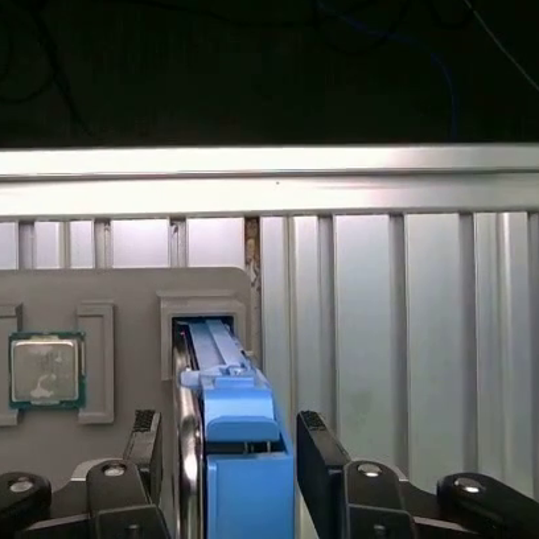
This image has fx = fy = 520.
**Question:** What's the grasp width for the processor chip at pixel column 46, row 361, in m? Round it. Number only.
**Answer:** 0.03

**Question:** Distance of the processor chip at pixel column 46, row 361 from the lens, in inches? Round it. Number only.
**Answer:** 10

